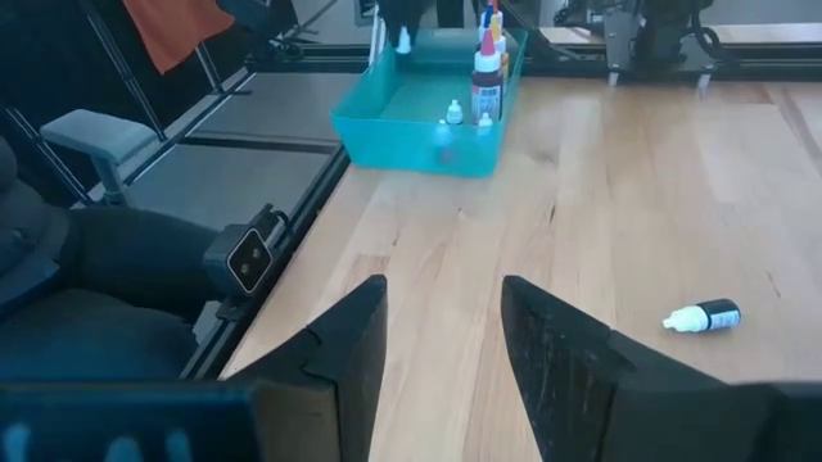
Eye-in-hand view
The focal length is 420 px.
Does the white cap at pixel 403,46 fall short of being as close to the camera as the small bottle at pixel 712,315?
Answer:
yes
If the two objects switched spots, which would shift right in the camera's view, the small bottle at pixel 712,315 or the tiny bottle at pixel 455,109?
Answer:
the tiny bottle
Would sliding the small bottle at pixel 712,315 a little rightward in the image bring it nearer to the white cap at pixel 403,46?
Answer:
no
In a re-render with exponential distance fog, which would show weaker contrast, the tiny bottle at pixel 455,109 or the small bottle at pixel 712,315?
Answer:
the tiny bottle
